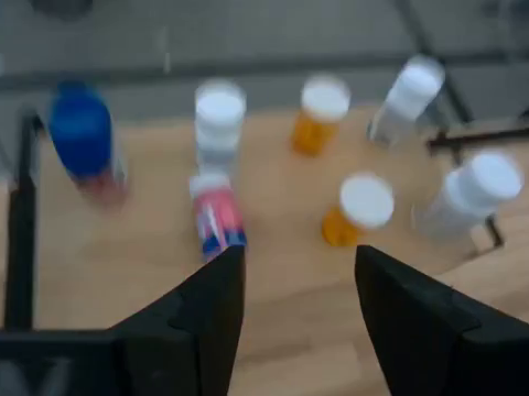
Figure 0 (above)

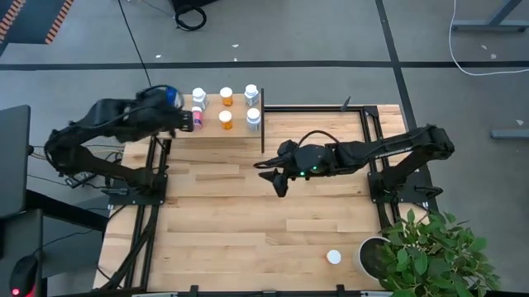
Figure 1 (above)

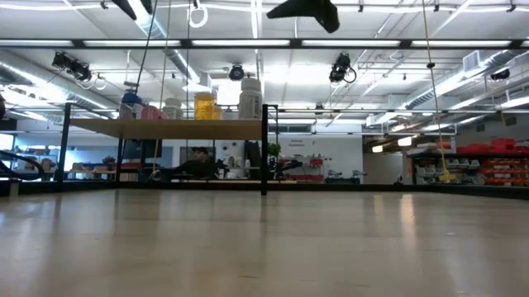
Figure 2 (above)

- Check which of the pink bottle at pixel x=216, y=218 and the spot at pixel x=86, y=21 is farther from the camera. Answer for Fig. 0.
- The spot at pixel x=86, y=21.
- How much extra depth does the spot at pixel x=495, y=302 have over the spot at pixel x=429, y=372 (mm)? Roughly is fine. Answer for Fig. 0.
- 425 mm.
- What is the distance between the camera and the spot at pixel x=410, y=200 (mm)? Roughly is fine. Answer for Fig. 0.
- 371 mm.
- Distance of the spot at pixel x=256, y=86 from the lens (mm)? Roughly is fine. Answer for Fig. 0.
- 1731 mm.
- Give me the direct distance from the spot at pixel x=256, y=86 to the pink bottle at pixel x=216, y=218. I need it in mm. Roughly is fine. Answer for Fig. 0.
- 1542 mm.
